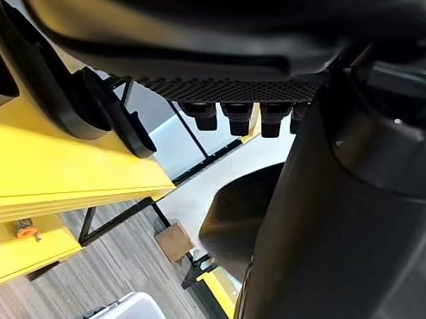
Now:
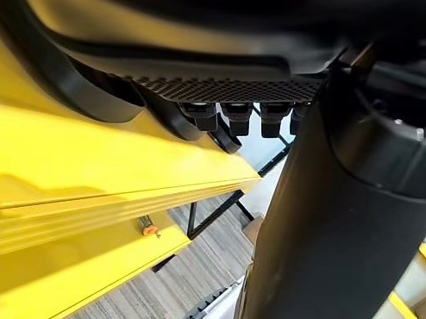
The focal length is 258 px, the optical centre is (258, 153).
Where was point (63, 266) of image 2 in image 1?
out of view
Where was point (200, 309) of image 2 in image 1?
out of view
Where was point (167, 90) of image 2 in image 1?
on the gripper
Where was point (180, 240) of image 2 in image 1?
[68, 246]
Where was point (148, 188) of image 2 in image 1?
out of view
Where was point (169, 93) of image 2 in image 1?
on the gripper
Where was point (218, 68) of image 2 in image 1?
on the gripper
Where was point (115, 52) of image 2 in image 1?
on the gripper
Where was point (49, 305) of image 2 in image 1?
out of view
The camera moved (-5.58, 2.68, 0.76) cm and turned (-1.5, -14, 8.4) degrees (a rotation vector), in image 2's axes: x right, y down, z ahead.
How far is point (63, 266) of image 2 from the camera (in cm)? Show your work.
In image 1: out of view, so can't triangulate
Depth ≈ 56.3 cm
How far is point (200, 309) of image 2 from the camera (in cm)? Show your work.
In image 1: out of view, so can't triangulate
Depth ≈ 42.7 cm
